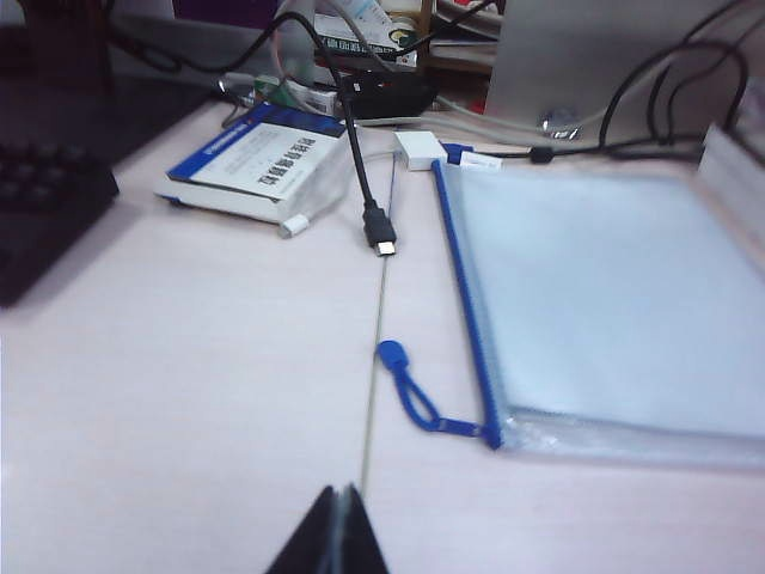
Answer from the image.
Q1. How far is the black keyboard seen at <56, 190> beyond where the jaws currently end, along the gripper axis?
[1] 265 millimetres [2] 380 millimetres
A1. 1

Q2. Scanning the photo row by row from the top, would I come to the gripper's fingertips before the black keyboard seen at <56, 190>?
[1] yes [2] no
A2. 2

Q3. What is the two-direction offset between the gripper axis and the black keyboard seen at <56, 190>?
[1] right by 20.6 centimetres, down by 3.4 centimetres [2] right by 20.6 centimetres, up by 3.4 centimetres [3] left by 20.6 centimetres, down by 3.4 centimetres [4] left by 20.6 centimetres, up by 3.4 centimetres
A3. 3

